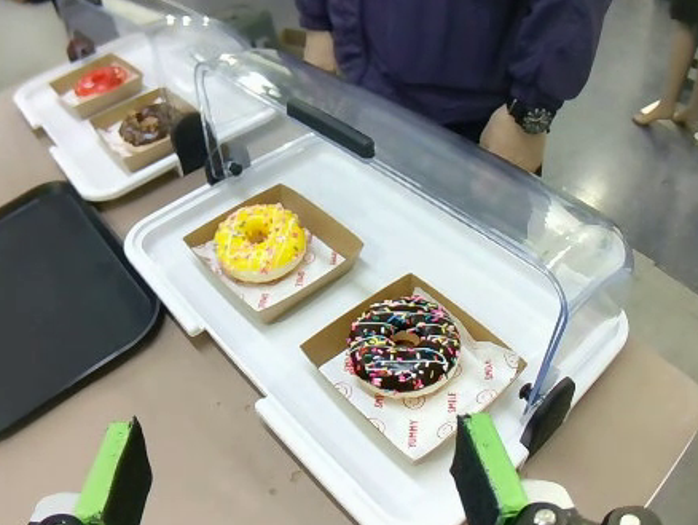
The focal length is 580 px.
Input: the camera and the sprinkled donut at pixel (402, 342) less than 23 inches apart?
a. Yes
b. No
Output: a
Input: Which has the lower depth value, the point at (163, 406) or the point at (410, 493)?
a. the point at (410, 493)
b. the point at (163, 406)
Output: a
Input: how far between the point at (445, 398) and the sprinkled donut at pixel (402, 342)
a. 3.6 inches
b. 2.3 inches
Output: b
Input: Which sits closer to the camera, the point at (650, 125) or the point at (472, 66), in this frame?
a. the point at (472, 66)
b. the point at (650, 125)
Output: a
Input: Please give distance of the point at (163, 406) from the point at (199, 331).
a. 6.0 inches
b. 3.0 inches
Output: b
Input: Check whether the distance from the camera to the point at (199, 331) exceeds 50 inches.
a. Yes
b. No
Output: b
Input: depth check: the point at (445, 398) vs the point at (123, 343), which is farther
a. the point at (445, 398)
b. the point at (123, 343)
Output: b
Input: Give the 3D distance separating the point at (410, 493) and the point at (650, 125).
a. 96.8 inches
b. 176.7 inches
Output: a
